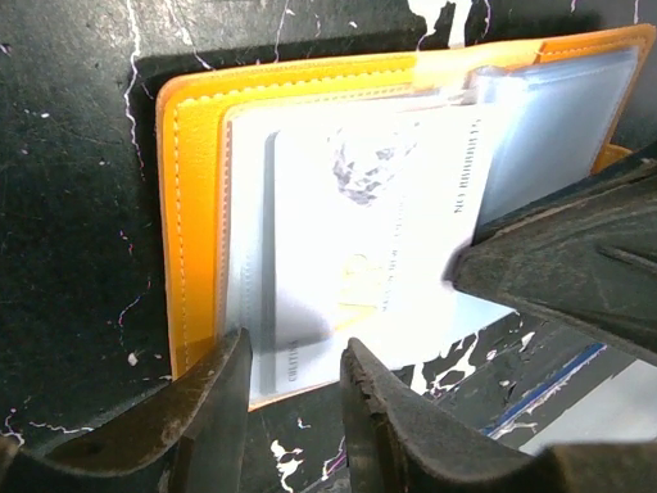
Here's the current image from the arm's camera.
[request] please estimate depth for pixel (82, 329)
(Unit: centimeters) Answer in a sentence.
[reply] The estimated depth of pixel (82, 329) from the camera is 12.0 cm.
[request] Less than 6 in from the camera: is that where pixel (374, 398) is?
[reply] yes
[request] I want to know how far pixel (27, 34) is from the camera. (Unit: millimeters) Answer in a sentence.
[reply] From the lens, pixel (27, 34) is about 87 mm away.
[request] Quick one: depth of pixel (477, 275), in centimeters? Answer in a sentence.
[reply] Along the camera's viewing axis, pixel (477, 275) is 15.0 cm out.
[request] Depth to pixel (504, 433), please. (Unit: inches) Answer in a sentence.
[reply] Pixel (504, 433) has a depth from the camera of 12.7 in.
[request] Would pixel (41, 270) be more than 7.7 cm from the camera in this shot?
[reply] yes
